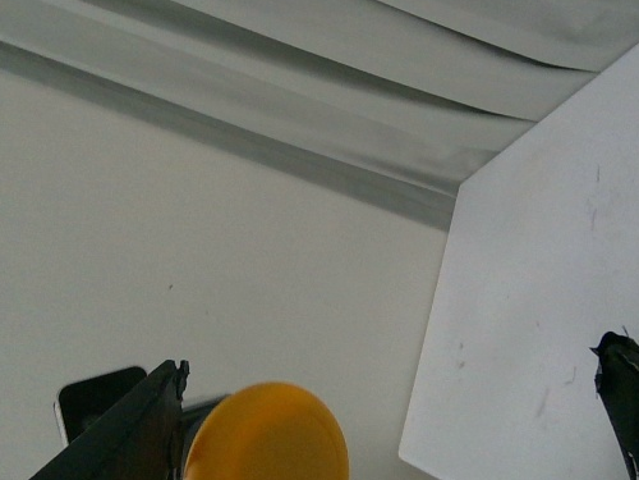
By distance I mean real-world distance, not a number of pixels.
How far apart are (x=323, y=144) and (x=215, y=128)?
190 mm

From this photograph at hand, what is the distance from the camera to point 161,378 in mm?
89

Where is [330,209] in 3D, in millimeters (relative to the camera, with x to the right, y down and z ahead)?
(19, -53, 889)

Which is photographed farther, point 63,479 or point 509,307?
point 509,307

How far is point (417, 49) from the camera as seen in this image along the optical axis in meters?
0.581

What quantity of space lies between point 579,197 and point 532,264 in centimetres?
9.8

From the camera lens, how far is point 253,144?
0.891 meters

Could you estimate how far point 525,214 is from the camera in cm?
64.8

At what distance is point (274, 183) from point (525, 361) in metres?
0.506

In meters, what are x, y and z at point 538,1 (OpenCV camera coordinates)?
(0.212, -0.231, 0.489)

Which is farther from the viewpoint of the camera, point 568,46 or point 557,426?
point 568,46

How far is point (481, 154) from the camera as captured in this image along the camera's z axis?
2.628 ft

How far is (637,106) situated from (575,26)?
0.103 m

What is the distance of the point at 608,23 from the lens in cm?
50.4

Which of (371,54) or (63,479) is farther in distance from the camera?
(371,54)

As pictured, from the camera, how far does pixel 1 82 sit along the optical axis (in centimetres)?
84.1

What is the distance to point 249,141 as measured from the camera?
89.1cm

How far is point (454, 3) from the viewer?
50.7cm

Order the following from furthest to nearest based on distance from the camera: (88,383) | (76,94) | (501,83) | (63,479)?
(76,94) > (501,83) > (88,383) > (63,479)

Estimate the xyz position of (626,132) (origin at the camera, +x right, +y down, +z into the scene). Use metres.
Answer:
(0.304, -0.106, 0.496)

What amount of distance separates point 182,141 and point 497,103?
20.12 inches

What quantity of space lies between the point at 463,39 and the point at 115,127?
583 mm

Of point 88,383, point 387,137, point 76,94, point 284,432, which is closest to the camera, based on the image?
point 284,432
